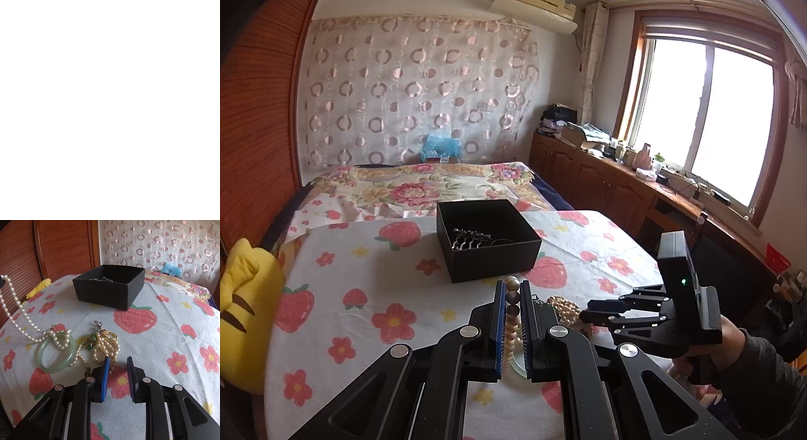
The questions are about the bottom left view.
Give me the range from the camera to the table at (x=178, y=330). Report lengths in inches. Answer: 6.0
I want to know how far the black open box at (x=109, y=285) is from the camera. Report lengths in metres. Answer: 0.168
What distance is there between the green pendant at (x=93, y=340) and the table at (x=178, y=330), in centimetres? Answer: 14.1
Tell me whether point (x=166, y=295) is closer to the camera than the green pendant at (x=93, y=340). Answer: No.
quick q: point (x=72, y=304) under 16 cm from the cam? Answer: No.
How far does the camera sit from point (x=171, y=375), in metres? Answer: 0.107
